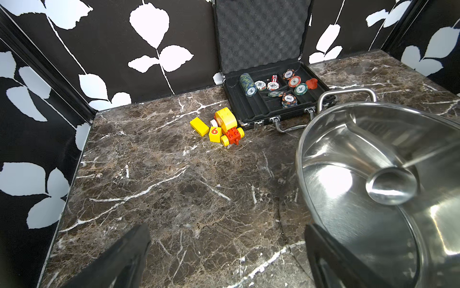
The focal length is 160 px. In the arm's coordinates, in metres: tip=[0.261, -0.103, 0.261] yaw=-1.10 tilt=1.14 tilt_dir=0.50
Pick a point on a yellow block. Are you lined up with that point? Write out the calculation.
Yellow block: at (198, 125)
Going straight down, the gripper lands at: (233, 262)
Offset right in the image ≈ -0.091 m
Offset up in the image ≈ 0.300 m
Image right, in the arm's axes = (cos(yaw), sin(yaw)) = (cos(-1.10), sin(-1.10)) = (0.454, -0.891)
Image up, in the arm's axes = (-sin(yaw), cos(yaw)) = (0.891, 0.454)
Move = offset right × image right + offset up × image up = -0.091 × (0.454, -0.891) + 0.300 × (0.891, 0.454) = (0.226, 0.217) m
Goal = tip + move = (0.261, -0.103) + (0.226, 0.217) = (0.487, 0.114) m
Distance to move = √(0.226² + 0.217²) = 0.313 m
Lined up (within 0.02 m)? 0.313 ≥ 0.02, so no
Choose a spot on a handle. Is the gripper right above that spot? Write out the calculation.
Handle: at (341, 91)
Going straight down, the gripper lands at: (233, 262)
Offset right in the image ≈ 0.192 m
Offset up in the image ≈ 0.212 m
Image right, in the arm's axes = (cos(yaw), sin(yaw)) = (cos(-1.10), sin(-1.10)) = (0.454, -0.891)
Image up, in the arm's axes = (-sin(yaw), cos(yaw)) = (0.891, 0.454)
Move = offset right × image right + offset up × image up = 0.192 × (0.454, -0.891) + 0.212 × (0.891, 0.454) = (0.276, -0.075) m
Goal = tip + move = (0.261, -0.103) + (0.276, -0.075) = (0.537, -0.178) m
Distance to move = √(0.276² + (-0.075)²) = 0.286 m
Lined up (within 0.02 m)? 0.286 ≥ 0.02, so no
